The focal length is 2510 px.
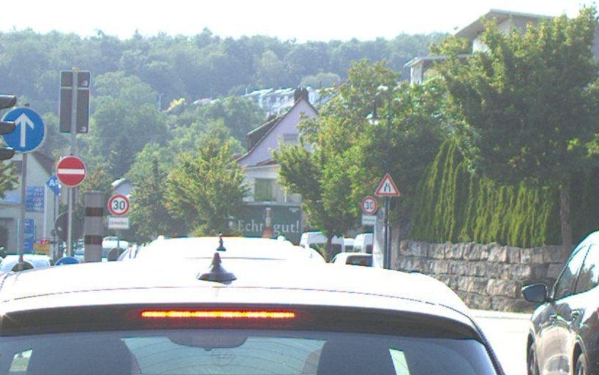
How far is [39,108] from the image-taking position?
3253cm

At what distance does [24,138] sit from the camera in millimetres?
32288

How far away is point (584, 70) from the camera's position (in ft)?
205

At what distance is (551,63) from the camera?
61.4 meters

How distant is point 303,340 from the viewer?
5.29 m

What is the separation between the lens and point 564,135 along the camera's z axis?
61817 millimetres

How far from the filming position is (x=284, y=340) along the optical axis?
17.5 feet
